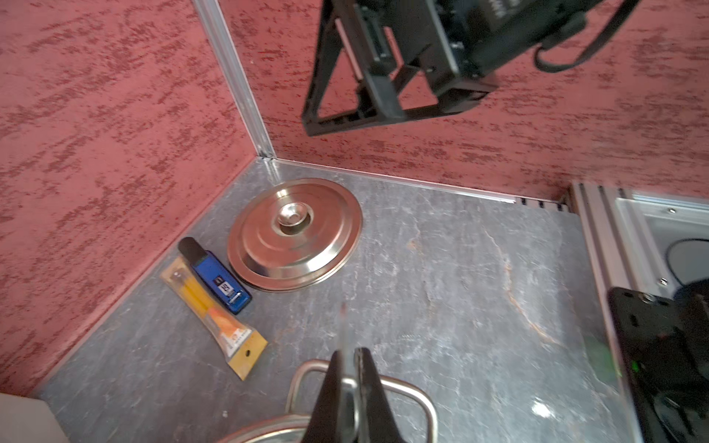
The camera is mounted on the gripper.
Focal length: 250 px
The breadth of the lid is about 26.3 cm.
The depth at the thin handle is 35.5 cm.
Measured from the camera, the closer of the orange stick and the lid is the orange stick.
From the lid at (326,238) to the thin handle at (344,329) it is 15.3 cm.
